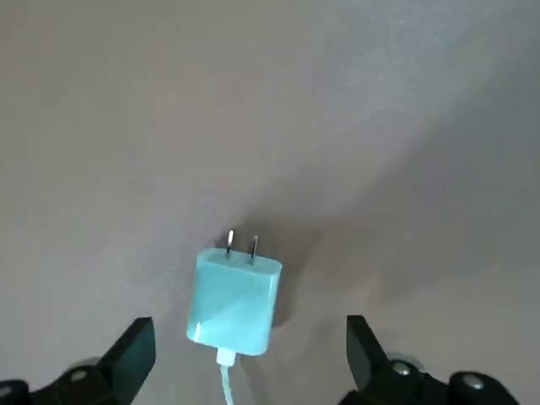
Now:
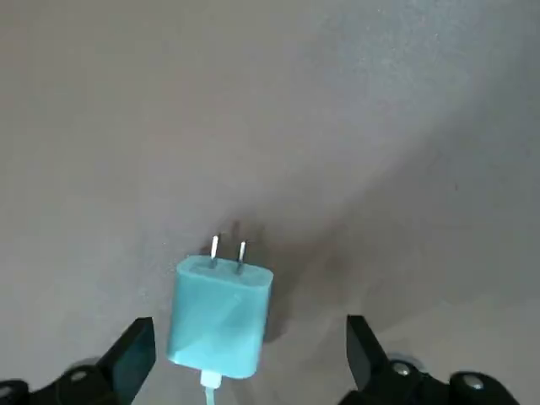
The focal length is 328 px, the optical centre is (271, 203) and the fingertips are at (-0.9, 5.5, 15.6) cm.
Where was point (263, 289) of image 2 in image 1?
[273, 277]
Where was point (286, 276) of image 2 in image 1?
[293, 266]
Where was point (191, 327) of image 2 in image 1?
[208, 310]
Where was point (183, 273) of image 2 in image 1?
[201, 263]
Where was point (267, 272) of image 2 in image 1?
[276, 262]
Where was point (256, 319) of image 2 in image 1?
[266, 303]
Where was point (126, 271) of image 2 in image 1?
[147, 262]
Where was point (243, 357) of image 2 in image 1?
[255, 336]
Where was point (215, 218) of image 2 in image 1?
[226, 215]
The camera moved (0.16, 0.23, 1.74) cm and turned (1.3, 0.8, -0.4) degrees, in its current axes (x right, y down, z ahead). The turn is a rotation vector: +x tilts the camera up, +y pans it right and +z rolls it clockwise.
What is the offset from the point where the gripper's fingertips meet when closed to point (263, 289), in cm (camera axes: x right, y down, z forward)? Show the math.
Match in image 1: (273, 277)
Lens distortion: small
Without the rotation = (273, 277) rotated by (-1.3, -0.8, 0.4) degrees = (268, 285)
Disparity in x = 268 − 263 = 5 px, too small to triangulate
Estimated depth ≈ 13.7 cm
Right of the camera = (x − centre x) × depth / focal length = (263 − 271) × 13.7 / 328 = -0.3 cm
Down from the camera = (y − centre y) × depth / focal length = (289 − 203) × 13.7 / 328 = 3.6 cm
Offset = (right, down, depth) − fingertips = (-0.3, 3.6, 13.7) − (-0.9, 5.5, 15.6) = (0.6, -1.9, -1.9) cm
Between the fingers? no
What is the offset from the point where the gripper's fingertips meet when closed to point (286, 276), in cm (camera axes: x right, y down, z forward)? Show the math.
Match in image 1: (293, 266)
Lens distortion: small
Without the rotation = (293, 266) rotated by (-1.3, -0.8, 0.4) degrees = (288, 274)
Disparity in x = 288 − 286 = 2 px, too small to triangulate
Estimated depth ≈ 15.8 cm
Right of the camera = (x − centre x) × depth / focal length = (286 − 271) × 15.8 / 328 = 0.7 cm
Down from the camera = (y − centre y) × depth / focal length = (276 − 203) × 15.8 / 328 = 3.5 cm
Offset = (right, down, depth) − fingertips = (0.7, 3.5, 15.8) − (-0.9, 5.5, 15.6) = (1.6, -2.0, 0.2) cm
Between the fingers? no
